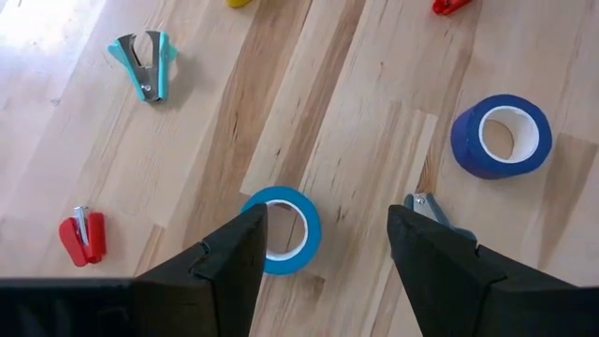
Suppose you drive the end effector forward by 7.2 cm. Would you still come up short of the teal staple remover at column 148, row 76? (Y/N)
Y.
how much distance between gripper fingers and the dark blue tape roll at column 485, row 167
Measure in cm. Reply in plain English.
16.7 cm.
How far should the fingers shift up or down, in the wrist frame, to be in line with the teal staple remover at column 148, row 76 (cm)? Reply in plain English.
That's 4.4 cm up, gripper frame.
What lateral offset separates the teal staple remover at column 148, row 76 from the gripper's fingertips (cm)? Reply in plain English.
It comes to 13.7 cm left.
